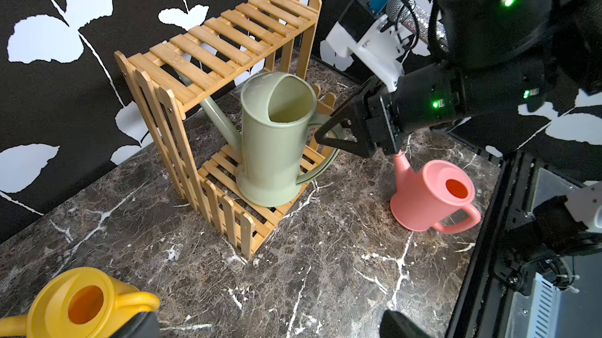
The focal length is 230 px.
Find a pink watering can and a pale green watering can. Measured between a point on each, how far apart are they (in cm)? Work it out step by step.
Pink watering can: at (435, 191), depth ~ 41.5 cm
Pale green watering can: at (279, 99), depth ~ 37.7 cm
Offset across the image ~ 31.5 cm
Depth offset = 41.5 - 37.7 = 3.8 cm
Straight-line distance = sqrt(offset across the image**2 + depth offset**2) = sqrt(31.5**2 + 3.8**2) = 31.7 cm
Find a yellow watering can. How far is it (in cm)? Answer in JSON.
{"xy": [86, 303], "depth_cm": 30.4}
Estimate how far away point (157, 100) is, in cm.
26.7
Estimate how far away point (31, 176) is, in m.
0.41
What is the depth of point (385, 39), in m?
0.23
